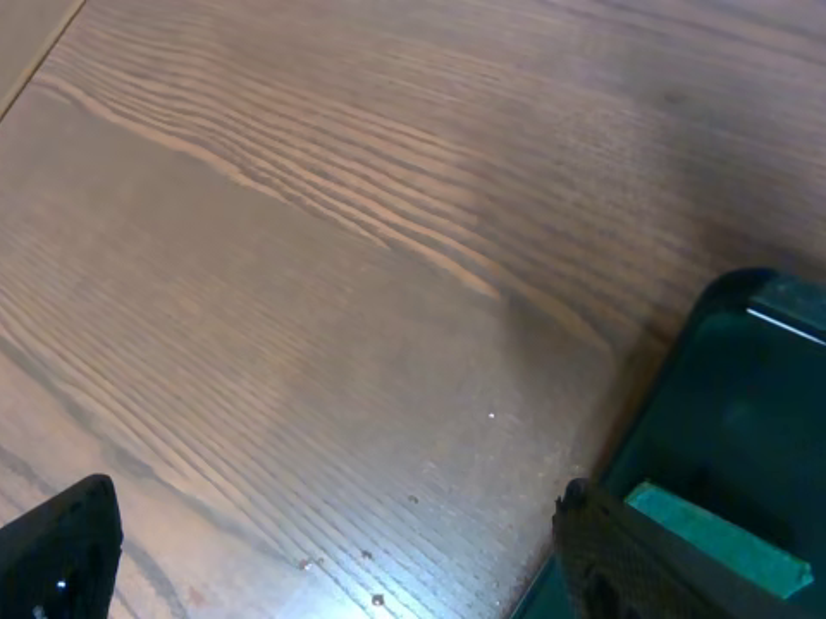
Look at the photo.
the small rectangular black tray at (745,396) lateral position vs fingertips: 19.1 cm to the right
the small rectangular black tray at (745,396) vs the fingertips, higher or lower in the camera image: higher
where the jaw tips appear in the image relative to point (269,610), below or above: above
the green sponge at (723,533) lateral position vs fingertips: 15.7 cm to the right
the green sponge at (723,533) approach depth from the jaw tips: 9.1 cm
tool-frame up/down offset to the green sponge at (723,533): 10.8 cm down
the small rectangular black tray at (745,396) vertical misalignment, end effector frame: 7.8 cm down
